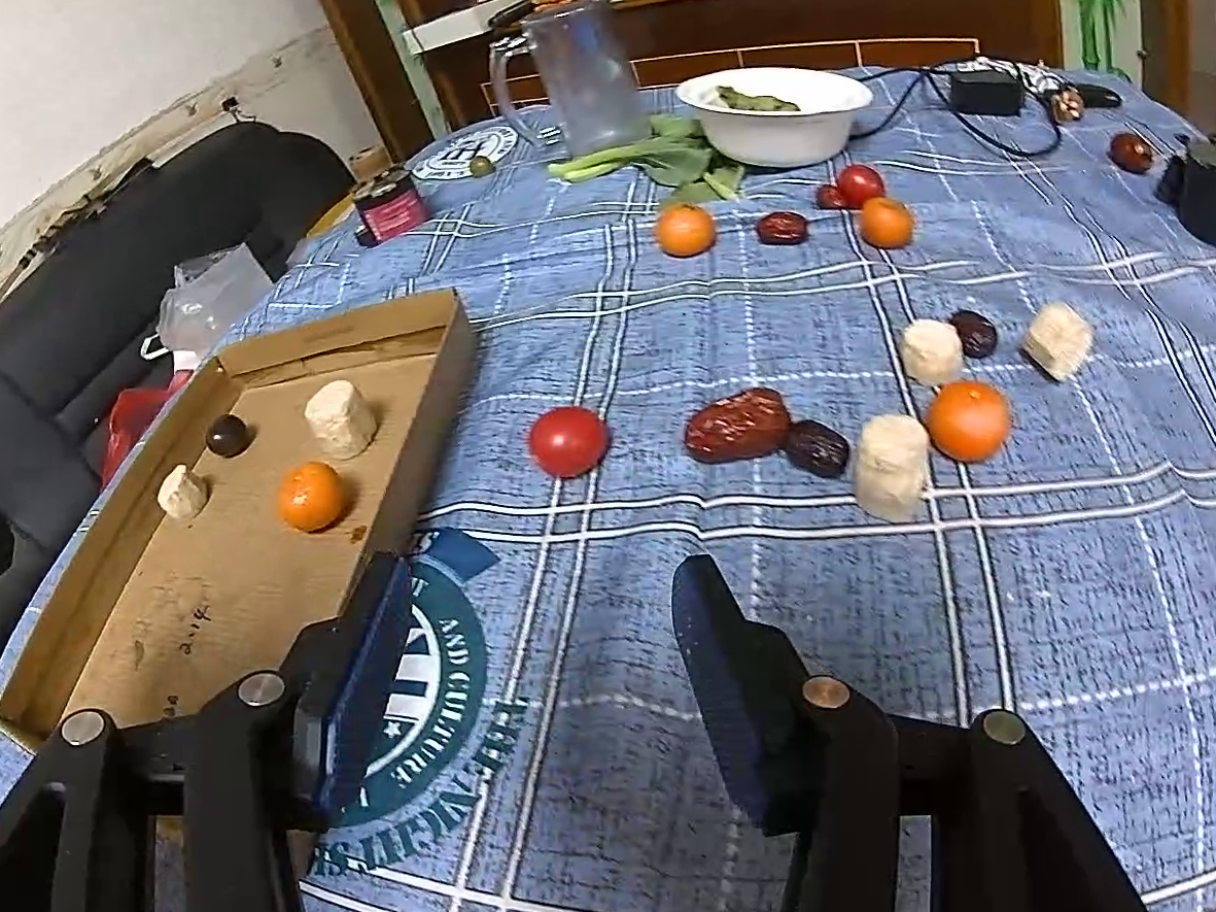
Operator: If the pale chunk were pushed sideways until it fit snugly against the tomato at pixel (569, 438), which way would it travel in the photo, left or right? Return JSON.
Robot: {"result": "left"}
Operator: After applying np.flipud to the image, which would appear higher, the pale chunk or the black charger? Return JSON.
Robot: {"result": "the pale chunk"}
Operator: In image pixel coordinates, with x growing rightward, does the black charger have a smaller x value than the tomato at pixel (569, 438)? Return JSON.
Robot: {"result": "no"}
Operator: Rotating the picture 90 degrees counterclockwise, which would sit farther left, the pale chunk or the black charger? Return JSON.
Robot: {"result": "the black charger"}
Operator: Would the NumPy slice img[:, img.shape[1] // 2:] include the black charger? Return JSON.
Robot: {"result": "yes"}
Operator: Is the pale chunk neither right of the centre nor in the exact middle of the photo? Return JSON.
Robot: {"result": "no"}
